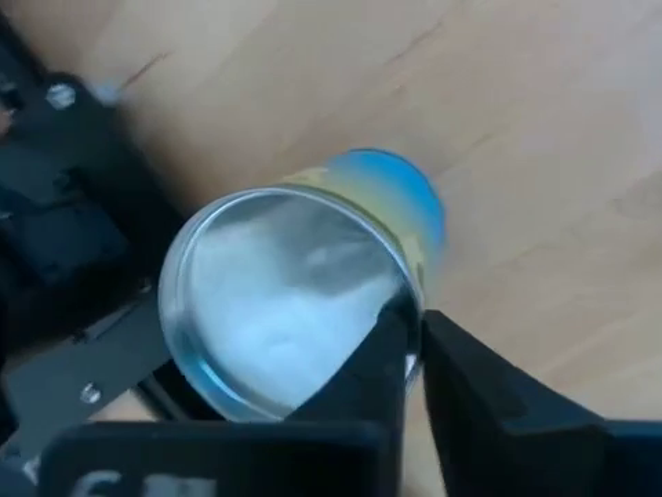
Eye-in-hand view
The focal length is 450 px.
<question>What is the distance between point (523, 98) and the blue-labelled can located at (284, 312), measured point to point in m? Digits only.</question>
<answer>0.118</answer>
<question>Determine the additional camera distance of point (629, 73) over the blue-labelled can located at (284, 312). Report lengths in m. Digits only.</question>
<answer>0.021</answer>
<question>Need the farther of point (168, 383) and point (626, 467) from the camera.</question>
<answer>point (168, 383)</answer>
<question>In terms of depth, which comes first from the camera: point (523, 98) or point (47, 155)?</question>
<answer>point (523, 98)</answer>
